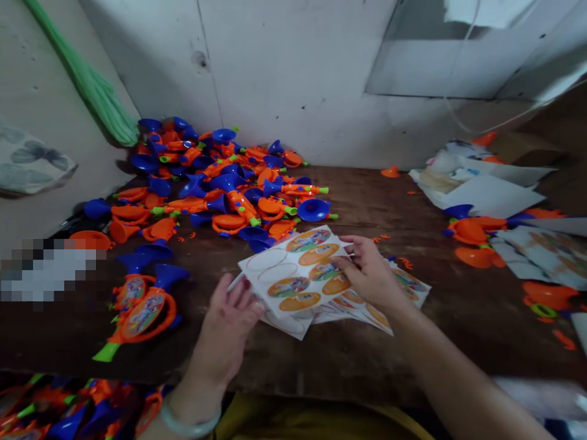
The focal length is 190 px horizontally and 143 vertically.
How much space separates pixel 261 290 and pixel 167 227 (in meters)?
0.305

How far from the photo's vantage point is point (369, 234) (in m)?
0.518

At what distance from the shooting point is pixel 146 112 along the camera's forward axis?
0.603 metres

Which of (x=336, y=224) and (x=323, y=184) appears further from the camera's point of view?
(x=323, y=184)

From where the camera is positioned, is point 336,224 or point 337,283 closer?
point 337,283

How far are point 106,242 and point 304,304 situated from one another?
1.558 feet

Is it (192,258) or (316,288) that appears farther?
(192,258)

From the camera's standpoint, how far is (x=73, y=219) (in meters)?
0.440

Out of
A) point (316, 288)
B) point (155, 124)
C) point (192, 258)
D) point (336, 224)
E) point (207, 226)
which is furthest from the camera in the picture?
point (155, 124)

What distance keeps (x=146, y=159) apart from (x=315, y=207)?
57.0 centimetres

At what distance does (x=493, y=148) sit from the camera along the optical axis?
0.610m

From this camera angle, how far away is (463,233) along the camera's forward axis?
53.0cm

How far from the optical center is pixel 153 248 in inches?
14.72

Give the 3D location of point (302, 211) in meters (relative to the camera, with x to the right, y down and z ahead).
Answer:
(0.019, -0.026, 0.428)

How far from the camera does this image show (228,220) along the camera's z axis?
17.88 inches

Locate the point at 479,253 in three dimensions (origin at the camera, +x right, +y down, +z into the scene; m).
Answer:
(0.411, 0.099, 0.469)

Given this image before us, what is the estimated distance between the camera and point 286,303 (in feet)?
0.985

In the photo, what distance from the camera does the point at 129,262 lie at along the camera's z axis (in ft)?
1.137

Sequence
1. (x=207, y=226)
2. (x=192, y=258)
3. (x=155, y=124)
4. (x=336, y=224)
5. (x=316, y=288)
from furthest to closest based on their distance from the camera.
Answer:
1. (x=155, y=124)
2. (x=336, y=224)
3. (x=207, y=226)
4. (x=192, y=258)
5. (x=316, y=288)

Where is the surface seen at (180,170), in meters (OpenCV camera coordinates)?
(-0.397, -0.229, 0.641)

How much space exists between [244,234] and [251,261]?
0.484 feet

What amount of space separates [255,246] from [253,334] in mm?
201

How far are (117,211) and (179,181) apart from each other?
0.755 ft
